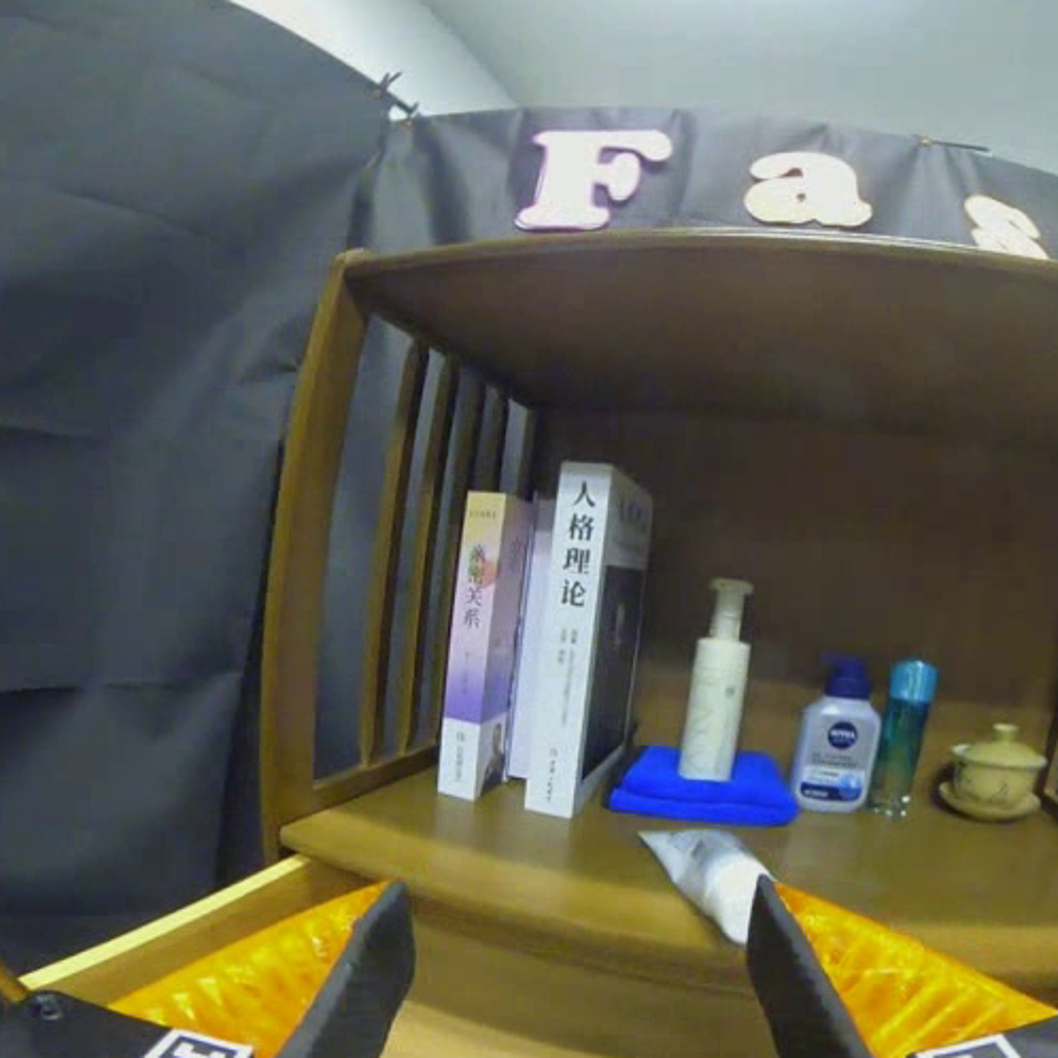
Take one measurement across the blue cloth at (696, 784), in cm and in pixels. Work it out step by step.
True size ~ 12.5 cm
Edges: (618, 779), (790, 792)
Size in the image = sqrt((790 - 618)**2 + (792 - 779)**2) = 172 px
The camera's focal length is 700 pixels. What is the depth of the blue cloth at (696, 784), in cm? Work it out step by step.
Depth = focal length * true size / size in the image = 700 * 12.5 / 172 = 50.9 cm
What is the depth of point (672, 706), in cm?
63.9
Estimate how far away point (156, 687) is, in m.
0.778
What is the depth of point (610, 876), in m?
0.369
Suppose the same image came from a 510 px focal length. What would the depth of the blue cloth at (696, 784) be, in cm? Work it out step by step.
Depth = focal length * true size / size in the image = 510 * 12.5 / 172 = 37.1 cm
